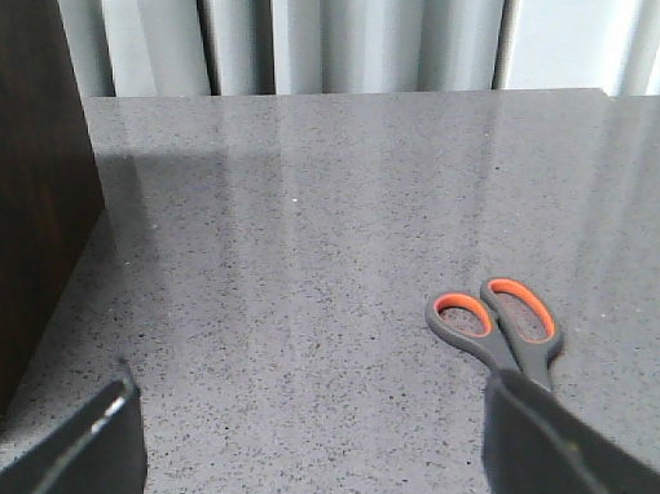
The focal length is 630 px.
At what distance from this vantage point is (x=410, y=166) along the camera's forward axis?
0.59m

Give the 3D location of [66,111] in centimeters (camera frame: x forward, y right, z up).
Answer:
(44.7, -18.7, 9.6)

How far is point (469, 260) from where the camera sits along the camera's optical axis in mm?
467

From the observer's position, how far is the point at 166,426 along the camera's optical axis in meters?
0.34

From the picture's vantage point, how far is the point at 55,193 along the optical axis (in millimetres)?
422

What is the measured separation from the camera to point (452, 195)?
0.55 m

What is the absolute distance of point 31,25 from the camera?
15.36 inches

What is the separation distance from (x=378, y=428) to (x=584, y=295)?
18.4cm

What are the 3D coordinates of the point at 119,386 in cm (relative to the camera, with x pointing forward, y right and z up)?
(10.9, -3.6, -2.4)

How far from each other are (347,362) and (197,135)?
0.35 meters

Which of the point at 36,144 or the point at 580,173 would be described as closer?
the point at 36,144

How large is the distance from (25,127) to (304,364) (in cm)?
22.0

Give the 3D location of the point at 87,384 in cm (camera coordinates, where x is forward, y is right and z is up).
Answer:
(36.7, -14.1, -8.0)

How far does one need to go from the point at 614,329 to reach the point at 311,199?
0.832ft

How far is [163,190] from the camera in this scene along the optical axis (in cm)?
55.4

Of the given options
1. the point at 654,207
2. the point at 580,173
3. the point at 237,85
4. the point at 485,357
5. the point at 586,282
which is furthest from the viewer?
the point at 237,85

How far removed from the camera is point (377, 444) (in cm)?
33.3

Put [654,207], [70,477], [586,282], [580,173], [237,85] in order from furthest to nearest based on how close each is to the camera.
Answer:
1. [237,85]
2. [580,173]
3. [654,207]
4. [586,282]
5. [70,477]

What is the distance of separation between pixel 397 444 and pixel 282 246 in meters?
0.20

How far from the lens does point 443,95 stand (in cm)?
72.6

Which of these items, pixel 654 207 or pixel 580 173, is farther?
pixel 580 173

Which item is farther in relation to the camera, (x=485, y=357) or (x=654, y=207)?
(x=654, y=207)

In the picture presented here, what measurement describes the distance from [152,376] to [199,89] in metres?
0.45
